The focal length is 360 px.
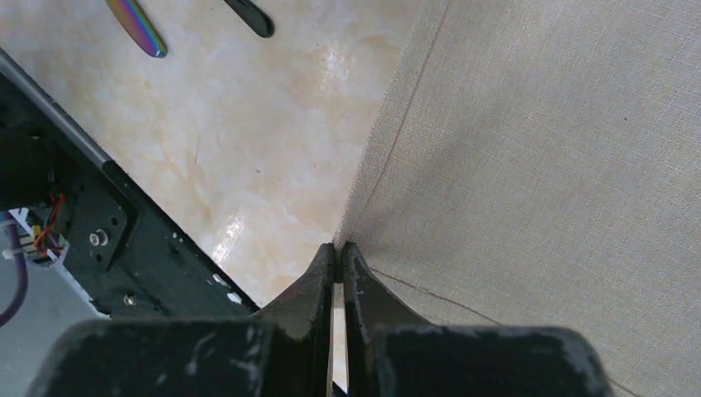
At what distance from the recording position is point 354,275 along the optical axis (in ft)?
0.346

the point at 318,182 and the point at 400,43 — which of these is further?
the point at 318,182

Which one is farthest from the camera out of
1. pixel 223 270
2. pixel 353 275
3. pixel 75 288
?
pixel 75 288

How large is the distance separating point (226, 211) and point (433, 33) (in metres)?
0.165

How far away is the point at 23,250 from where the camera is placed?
32.6 cm

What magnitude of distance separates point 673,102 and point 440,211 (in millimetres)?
104

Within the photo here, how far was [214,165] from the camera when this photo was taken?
0.770 feet

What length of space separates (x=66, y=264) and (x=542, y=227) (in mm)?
368

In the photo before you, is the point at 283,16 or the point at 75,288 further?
the point at 75,288

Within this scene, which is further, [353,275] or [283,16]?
[283,16]

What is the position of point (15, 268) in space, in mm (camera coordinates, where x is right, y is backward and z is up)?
(-323, -340, -65)

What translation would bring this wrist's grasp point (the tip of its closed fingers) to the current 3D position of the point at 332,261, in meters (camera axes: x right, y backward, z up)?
(-0.002, 0.029, 0.000)

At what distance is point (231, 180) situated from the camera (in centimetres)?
23.2

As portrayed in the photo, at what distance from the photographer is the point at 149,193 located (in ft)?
0.863

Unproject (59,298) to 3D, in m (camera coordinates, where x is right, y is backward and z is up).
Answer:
(-0.267, -0.324, -0.089)

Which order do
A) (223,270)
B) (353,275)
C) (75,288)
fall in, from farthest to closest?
1. (75,288)
2. (223,270)
3. (353,275)

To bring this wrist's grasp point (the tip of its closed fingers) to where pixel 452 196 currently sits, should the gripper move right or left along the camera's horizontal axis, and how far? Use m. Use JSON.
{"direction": "right", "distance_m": 0.055}

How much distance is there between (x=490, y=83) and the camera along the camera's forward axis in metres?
0.162

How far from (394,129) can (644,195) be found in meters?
0.114

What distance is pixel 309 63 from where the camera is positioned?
0.196m

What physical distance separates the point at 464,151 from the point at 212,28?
0.544ft

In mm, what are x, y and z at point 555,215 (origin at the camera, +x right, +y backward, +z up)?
(94, -163, -7)

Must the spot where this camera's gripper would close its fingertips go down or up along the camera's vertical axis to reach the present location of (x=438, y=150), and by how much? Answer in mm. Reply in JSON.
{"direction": "up", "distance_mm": 46}

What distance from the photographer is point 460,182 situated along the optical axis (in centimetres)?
17.7

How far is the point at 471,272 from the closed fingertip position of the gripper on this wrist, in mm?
76

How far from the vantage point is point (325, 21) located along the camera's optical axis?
0.188 meters

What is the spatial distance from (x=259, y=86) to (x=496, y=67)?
0.130 meters
